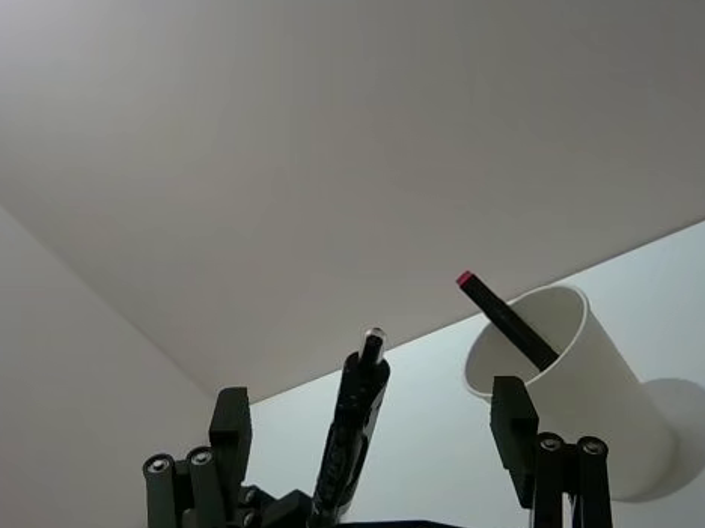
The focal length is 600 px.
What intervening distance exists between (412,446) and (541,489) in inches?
17.90

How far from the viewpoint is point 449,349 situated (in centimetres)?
65.8

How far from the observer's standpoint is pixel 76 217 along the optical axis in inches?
33.30

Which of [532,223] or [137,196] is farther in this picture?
[137,196]

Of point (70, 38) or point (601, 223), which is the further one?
point (70, 38)

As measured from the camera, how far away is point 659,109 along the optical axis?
45.3cm

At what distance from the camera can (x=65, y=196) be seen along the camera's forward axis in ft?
2.71

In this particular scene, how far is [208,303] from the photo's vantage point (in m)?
0.85

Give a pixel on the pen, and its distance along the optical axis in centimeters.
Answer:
(347,444), 14.7 centimeters

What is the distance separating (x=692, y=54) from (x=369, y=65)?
25.6cm

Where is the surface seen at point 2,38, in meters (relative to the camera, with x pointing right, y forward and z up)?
(-0.411, 0.677, 0.266)

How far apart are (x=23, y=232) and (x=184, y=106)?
43.5 centimetres

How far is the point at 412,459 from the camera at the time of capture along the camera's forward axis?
56.1cm

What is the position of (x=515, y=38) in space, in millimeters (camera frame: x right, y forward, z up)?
(130, 460, 180)

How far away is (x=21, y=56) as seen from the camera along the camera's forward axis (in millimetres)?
682

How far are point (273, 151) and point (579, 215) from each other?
12.42 inches

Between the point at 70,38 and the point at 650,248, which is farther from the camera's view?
the point at 70,38

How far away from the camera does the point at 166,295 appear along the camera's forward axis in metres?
0.89
